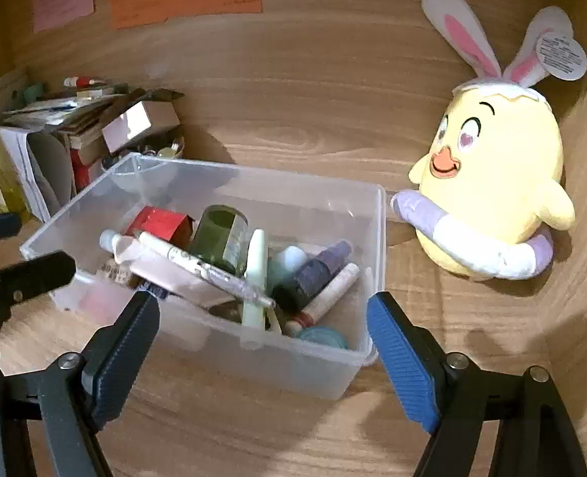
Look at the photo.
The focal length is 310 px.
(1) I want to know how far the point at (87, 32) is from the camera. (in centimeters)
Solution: Approximately 30 centimeters
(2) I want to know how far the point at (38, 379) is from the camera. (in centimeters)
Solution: Approximately 6 centimeters
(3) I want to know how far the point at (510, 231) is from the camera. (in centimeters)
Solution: Approximately 20 centimeters
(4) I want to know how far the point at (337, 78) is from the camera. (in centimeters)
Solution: Approximately 31 centimeters
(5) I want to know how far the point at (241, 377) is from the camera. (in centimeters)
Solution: Approximately 20 centimeters
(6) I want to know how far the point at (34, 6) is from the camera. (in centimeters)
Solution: Approximately 26 centimeters
